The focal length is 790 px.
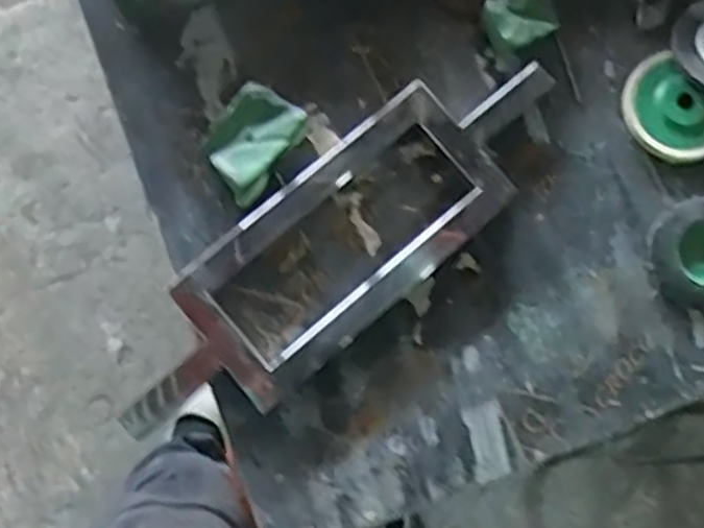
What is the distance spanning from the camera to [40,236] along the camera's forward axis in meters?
1.472

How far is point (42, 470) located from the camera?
137.4 cm

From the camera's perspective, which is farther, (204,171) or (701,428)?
(701,428)

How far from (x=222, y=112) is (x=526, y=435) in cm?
36.9

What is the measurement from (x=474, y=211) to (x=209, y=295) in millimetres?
226

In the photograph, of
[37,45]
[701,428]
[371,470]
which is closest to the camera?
[371,470]

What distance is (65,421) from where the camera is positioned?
1.381 metres

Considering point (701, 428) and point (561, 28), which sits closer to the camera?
point (561, 28)

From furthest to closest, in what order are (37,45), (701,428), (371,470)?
(37,45) > (701,428) > (371,470)

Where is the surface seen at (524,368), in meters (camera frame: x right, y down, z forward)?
(0.143, 0.087, 0.649)

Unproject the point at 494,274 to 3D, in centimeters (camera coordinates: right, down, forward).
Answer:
(12.1, 0.9, 66.2)

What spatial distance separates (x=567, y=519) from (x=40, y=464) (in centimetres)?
91.4

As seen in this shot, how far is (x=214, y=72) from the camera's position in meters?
0.688

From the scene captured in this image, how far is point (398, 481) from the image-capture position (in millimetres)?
637

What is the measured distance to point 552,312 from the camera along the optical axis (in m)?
0.656

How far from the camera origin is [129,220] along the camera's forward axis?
1.435m

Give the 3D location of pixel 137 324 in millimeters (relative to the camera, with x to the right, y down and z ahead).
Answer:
(-386, 108, 1430)

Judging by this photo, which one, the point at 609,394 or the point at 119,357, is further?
the point at 119,357

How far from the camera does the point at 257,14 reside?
0.669 meters

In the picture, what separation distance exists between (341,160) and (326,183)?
23mm

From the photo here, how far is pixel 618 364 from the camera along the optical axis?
2.133 ft

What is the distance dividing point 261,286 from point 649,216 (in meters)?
0.336

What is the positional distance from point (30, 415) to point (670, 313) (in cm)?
115.0
